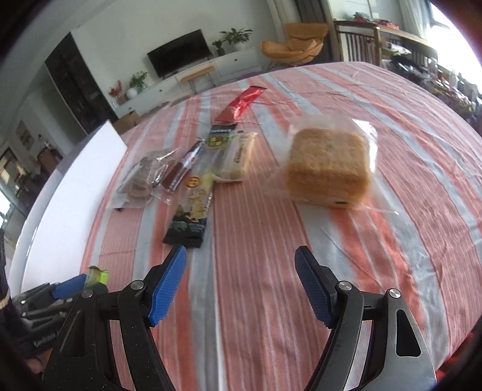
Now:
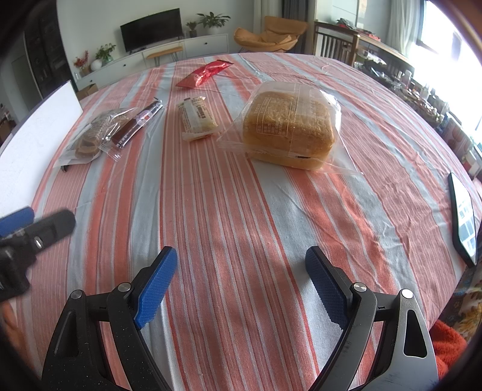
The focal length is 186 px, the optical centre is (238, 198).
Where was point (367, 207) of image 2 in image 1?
[404, 239]
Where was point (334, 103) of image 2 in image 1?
[369, 132]
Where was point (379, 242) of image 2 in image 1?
[412, 275]
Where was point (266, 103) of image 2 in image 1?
[304, 148]
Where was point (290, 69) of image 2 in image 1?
[322, 85]
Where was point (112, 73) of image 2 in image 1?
[150, 99]
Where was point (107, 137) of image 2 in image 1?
[157, 180]
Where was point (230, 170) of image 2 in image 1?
[276, 214]
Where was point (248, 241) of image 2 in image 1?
[292, 283]
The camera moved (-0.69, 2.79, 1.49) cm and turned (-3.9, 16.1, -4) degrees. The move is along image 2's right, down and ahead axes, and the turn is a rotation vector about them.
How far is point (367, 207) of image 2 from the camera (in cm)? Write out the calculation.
Same point in image 1: (404, 239)
Lens distortion: too large to triangulate
Depth ≈ 13.3 cm
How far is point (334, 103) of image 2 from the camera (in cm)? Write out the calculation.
Same point in image 1: (369, 132)
Lens distortion: too large to triangulate
Depth ≈ 14.5 cm
